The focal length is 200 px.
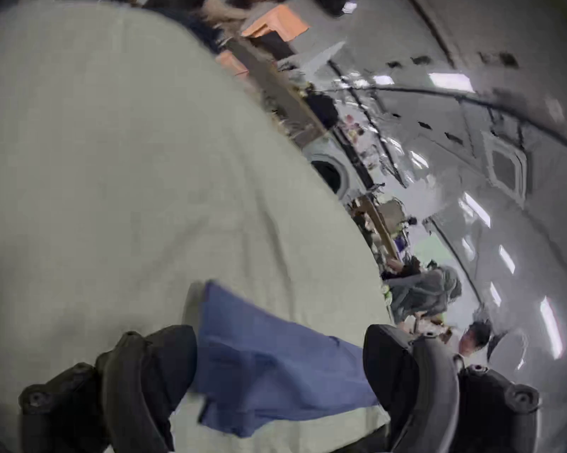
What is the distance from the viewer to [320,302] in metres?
0.335

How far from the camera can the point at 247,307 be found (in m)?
0.182

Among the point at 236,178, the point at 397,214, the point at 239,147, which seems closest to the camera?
the point at 236,178

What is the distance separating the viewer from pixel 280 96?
3.472 feet

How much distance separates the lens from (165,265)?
0.463ft

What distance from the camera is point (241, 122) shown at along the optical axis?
46.1 centimetres

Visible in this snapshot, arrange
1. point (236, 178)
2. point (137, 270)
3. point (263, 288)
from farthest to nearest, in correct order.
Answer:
point (236, 178) > point (263, 288) > point (137, 270)

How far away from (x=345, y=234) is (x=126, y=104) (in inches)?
32.69

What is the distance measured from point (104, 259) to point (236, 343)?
12.5cm

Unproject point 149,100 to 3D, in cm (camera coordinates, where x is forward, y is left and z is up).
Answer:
(20.1, 18.1, 17.5)

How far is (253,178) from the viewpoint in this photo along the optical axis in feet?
1.140

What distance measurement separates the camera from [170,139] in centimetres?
21.0

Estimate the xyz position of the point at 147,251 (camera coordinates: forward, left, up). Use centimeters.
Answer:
(13.3, 10.6, -1.8)

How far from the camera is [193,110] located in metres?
0.285

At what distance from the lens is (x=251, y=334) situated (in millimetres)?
169

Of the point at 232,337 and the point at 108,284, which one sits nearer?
the point at 108,284

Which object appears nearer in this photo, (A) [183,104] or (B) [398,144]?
(A) [183,104]

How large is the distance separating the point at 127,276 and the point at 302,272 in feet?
0.870

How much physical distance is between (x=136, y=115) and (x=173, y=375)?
0.856ft

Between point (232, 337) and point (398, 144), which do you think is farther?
point (398, 144)

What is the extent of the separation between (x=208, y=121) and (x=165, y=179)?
19.4cm

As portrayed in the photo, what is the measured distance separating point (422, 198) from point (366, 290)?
703.5 cm

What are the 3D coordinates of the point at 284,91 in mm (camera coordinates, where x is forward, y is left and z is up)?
(978, -13, 766)
